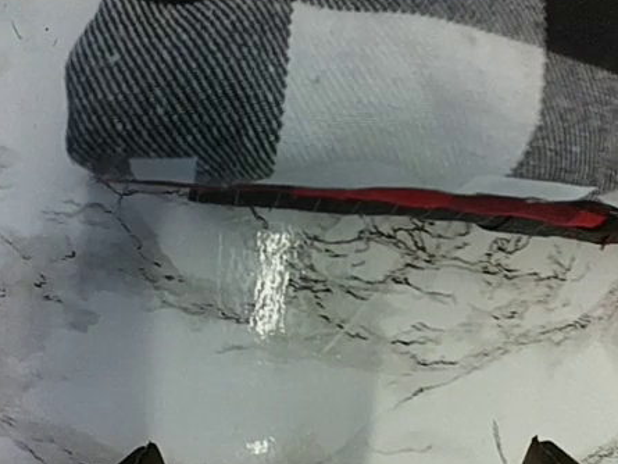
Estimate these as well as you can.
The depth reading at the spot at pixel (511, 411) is 7in.
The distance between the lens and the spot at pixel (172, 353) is 6in.
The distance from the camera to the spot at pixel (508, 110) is 3in.
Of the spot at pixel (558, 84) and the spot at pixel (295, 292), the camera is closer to the spot at pixel (558, 84).
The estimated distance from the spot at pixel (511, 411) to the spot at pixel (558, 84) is 6in.
